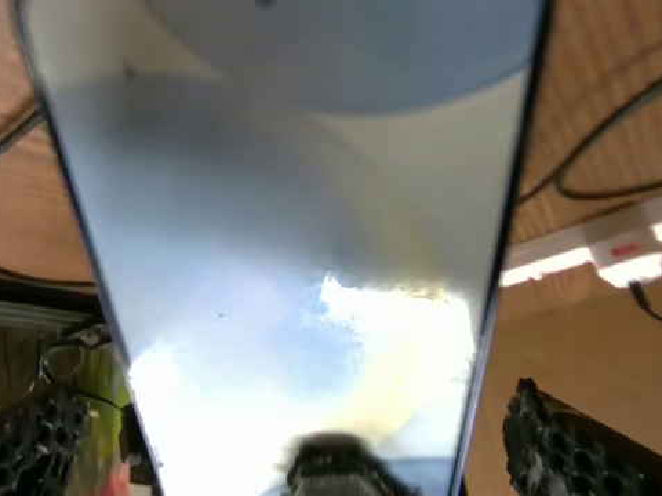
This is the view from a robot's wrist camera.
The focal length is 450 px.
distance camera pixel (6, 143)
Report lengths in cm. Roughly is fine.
20 cm
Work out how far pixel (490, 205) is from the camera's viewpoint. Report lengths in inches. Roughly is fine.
3 in
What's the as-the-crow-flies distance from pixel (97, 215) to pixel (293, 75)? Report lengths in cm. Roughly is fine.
4 cm
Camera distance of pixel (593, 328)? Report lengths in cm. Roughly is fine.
77 cm
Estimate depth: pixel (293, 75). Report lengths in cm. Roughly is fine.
6 cm
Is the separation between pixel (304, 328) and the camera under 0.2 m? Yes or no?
yes
